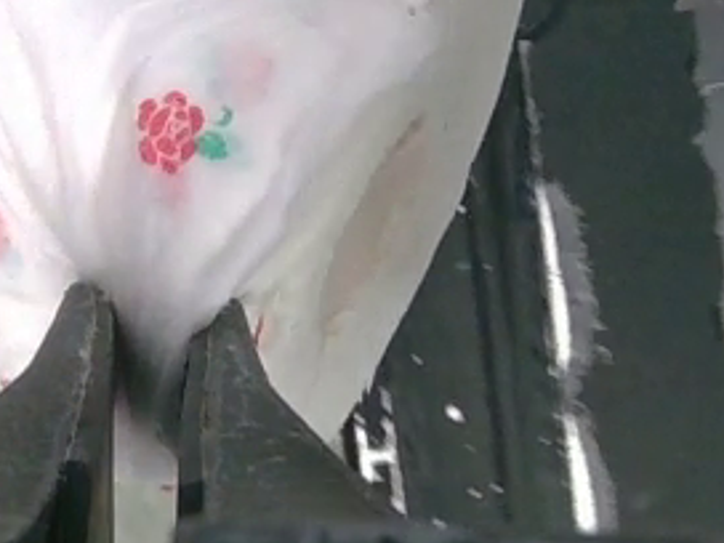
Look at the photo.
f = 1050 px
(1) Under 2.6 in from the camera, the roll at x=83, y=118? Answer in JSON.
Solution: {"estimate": false}
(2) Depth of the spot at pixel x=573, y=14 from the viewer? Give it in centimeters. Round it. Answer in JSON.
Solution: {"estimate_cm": 30}
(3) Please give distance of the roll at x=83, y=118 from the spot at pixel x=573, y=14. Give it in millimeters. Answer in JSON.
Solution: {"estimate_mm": 203}
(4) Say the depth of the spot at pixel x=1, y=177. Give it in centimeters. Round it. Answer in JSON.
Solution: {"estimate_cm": 13}
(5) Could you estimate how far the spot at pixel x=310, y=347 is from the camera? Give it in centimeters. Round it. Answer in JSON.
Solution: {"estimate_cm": 17}
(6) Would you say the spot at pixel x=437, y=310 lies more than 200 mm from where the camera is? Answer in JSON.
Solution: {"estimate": true}
